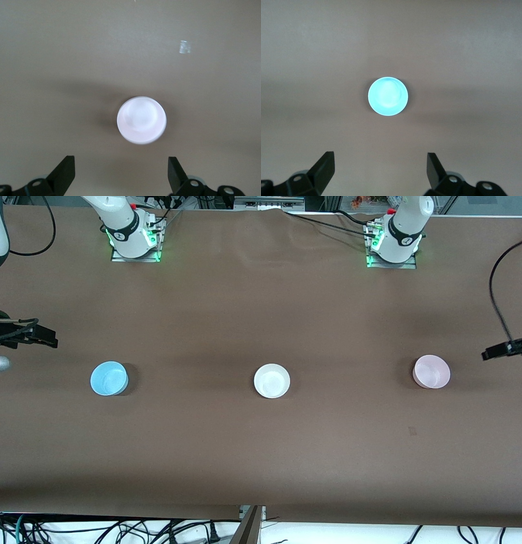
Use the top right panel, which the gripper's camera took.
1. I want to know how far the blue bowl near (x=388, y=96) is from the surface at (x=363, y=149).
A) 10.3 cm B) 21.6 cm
B) 21.6 cm
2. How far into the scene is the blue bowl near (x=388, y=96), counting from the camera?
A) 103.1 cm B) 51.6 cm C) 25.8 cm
B) 51.6 cm
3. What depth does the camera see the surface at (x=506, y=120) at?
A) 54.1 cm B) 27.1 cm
A) 54.1 cm
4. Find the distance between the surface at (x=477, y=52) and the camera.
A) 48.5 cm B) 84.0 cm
A) 48.5 cm
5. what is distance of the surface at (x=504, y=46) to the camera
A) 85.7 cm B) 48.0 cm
B) 48.0 cm
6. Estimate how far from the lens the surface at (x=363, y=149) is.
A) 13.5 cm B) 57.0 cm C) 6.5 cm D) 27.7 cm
B) 57.0 cm
